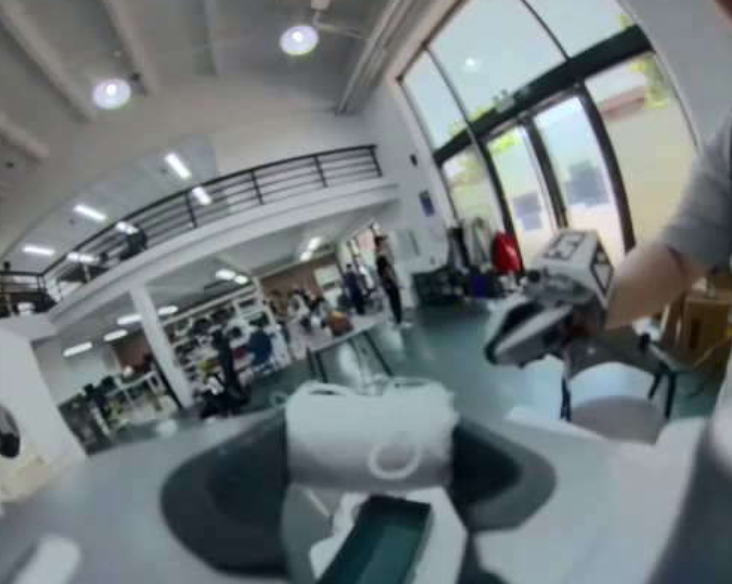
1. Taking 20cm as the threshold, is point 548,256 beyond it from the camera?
yes
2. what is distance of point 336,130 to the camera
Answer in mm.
4086mm
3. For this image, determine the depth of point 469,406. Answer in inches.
61.1in
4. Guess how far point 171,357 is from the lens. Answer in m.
2.946m
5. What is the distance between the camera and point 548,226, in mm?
2326mm
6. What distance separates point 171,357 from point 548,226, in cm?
589.8cm
